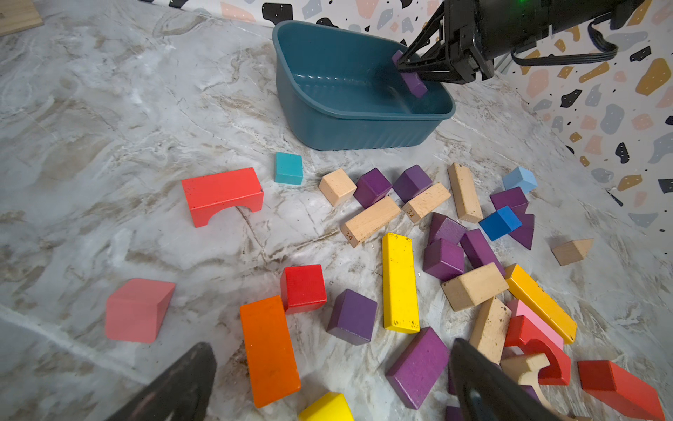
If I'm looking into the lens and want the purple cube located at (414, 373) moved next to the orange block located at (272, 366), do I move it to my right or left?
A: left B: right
B
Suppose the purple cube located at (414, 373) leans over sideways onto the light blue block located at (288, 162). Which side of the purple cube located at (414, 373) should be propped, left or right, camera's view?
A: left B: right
A
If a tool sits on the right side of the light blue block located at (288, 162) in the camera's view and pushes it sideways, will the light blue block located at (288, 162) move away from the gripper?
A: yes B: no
A
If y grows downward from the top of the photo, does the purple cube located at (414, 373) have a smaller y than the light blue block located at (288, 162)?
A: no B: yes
A
